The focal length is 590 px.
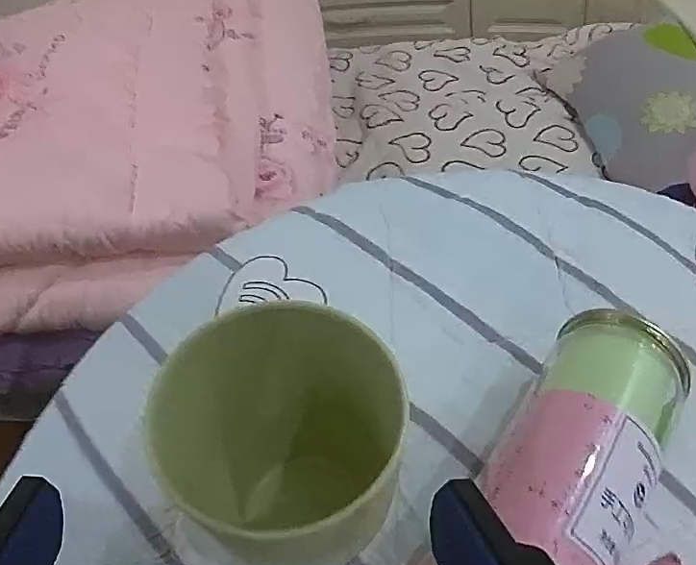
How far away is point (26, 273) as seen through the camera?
709 mm

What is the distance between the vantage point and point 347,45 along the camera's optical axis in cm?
185.0

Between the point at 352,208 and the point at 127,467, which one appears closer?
the point at 127,467

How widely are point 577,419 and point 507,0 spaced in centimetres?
184.8

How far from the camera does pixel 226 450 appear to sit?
8.38 inches

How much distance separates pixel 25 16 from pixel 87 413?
1.274 meters

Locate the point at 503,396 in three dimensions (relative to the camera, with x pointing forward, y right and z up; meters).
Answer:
(0.275, 0.075, -0.053)

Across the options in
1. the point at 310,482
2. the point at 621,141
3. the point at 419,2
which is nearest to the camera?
the point at 310,482

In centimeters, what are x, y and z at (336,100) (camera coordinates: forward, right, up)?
(126.1, -1.5, 39.8)

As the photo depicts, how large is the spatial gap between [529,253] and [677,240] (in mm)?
105

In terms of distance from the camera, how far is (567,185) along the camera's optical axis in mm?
376

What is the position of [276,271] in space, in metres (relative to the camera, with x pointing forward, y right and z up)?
(0.337, -0.041, 0.006)

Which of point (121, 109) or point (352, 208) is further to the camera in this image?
point (121, 109)

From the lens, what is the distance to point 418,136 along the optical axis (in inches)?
44.90

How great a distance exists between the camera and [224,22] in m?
1.063

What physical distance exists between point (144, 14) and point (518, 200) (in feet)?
3.265

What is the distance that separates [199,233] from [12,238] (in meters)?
0.245

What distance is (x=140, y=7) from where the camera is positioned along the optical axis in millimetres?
1102

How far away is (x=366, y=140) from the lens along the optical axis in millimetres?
1132

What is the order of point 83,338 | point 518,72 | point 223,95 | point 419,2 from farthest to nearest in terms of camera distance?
point 419,2 > point 518,72 > point 223,95 > point 83,338

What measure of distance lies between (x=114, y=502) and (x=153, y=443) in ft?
0.378

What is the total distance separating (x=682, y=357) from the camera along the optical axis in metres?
0.217
